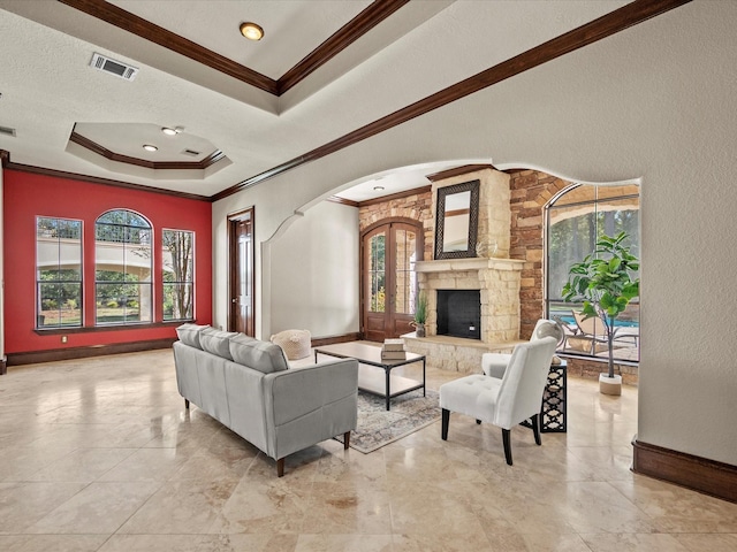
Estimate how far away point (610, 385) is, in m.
4.133
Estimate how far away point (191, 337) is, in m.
3.464
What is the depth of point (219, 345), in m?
3.048
